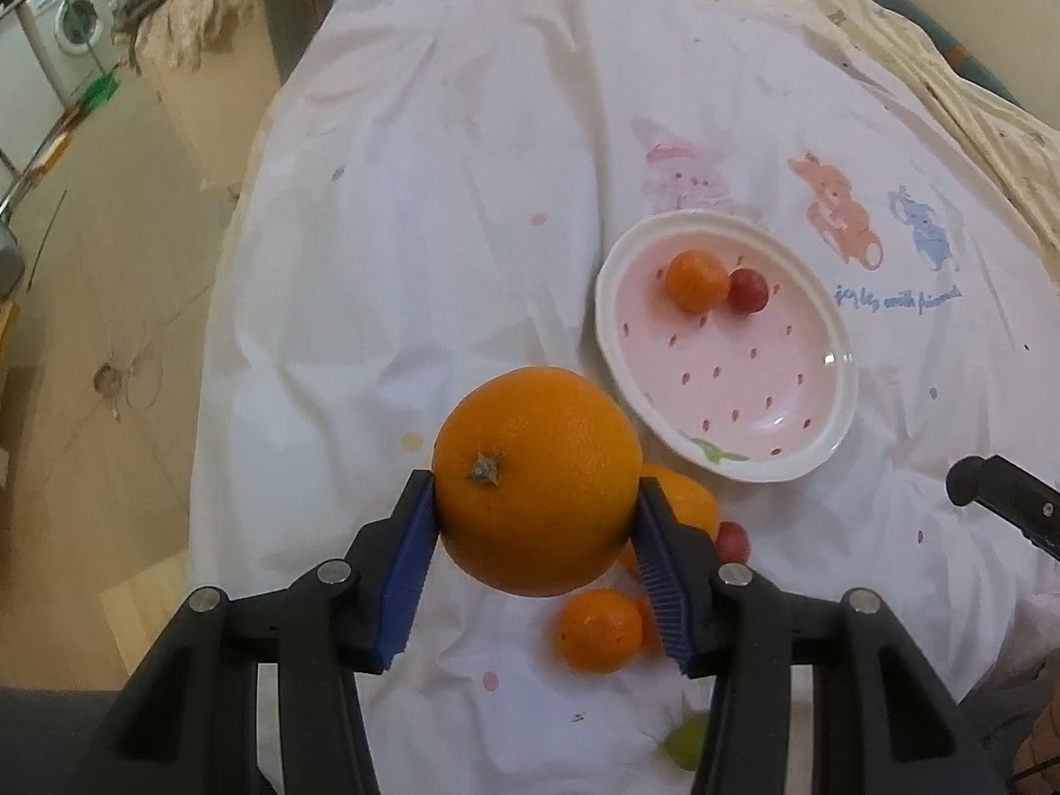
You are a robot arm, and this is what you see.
camera frame is x right, y down, z forward. where is the smaller tangerine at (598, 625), in m? Answer: 0.029, 0.115, 0.182
